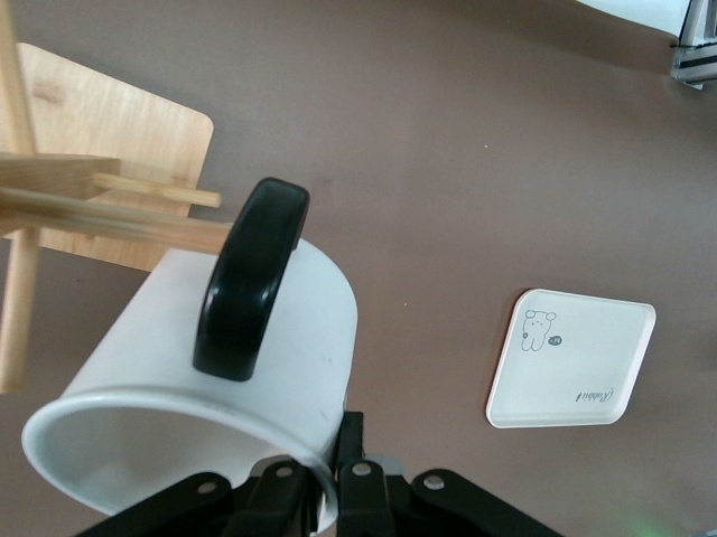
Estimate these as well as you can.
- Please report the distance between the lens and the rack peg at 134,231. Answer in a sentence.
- The distance from the camera to the rack peg at 134,231 is 6.5 inches.
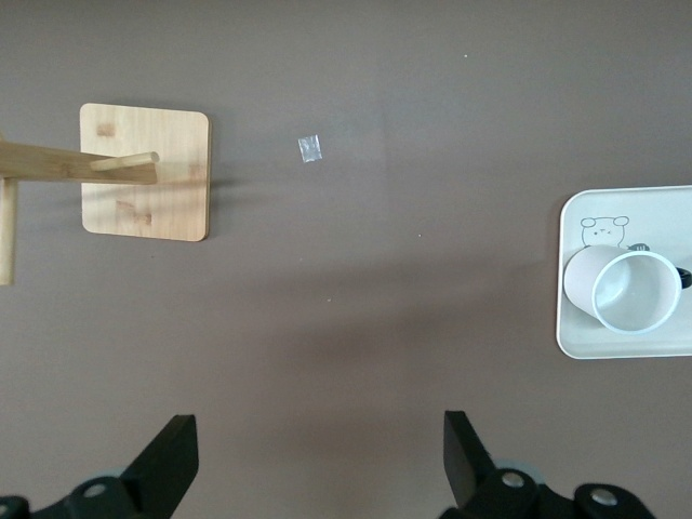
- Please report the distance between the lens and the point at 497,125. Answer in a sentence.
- The distance from the camera to the point at 497,125 is 20.1 inches.
